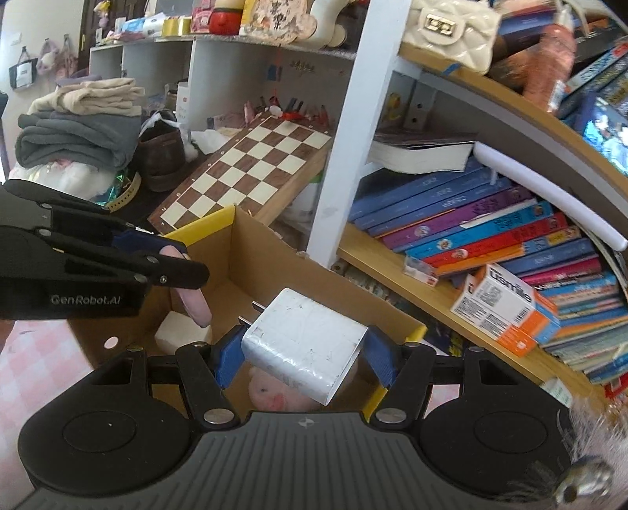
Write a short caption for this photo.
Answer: A robot gripper holds a white plug adapter over a cardboard box beside cluttered shelves.
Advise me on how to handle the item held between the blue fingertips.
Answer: Grip it firmly by its smooth sides and keep the metal prongs from being knocked or bent.
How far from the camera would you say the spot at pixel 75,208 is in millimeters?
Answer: approx. 143 mm
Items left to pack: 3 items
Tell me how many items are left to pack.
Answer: There are 3 items left to pack.
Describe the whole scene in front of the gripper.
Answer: A black gripper with blue fingertips holds a white power adapter with metal prongs above an open cardboard box. Behind it are shelves crowded with books, small boxes and household items, along with a checkered board and a stack of folded fabric. Another black robot arm reaches in from the left.
